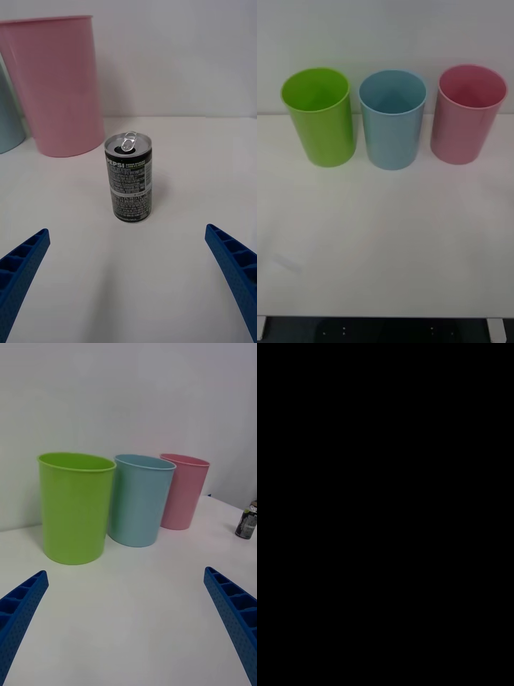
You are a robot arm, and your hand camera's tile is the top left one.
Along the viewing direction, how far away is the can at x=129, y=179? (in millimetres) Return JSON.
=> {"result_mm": 225}
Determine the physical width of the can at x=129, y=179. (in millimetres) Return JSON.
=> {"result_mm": 49}
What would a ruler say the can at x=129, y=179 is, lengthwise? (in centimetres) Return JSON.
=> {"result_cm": 11.1}
